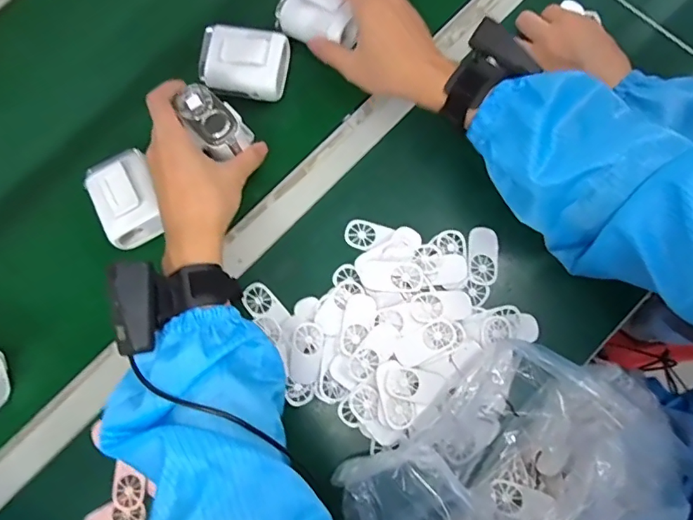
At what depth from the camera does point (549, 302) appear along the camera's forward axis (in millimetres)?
457

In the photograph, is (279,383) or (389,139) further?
(389,139)

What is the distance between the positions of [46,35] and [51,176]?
0.601ft

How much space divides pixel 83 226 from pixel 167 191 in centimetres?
24.8

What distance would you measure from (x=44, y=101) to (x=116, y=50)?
114mm

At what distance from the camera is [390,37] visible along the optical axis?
0.434m

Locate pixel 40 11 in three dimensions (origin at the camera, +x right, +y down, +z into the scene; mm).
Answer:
(-387, -313, 597)

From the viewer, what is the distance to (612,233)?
35.5 centimetres

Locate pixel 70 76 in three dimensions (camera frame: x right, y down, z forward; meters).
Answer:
(-0.357, -0.237, 0.610)

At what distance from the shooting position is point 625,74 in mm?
433

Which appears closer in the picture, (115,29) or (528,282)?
(528,282)

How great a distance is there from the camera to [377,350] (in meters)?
0.434

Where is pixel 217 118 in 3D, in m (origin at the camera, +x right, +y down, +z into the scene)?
(-0.118, -0.130, 0.433)

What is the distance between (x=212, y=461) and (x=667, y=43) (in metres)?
0.604

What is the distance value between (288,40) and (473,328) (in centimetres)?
35.4

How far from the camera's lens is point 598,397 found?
360mm

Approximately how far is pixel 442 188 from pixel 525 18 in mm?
185

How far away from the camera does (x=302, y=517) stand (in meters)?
0.319

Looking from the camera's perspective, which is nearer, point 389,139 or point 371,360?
point 371,360

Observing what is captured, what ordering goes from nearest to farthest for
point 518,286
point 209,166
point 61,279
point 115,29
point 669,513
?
point 669,513, point 209,166, point 518,286, point 61,279, point 115,29

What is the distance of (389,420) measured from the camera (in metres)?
0.420

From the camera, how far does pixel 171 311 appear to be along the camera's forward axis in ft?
1.190

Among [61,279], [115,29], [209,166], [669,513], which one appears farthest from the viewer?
[115,29]
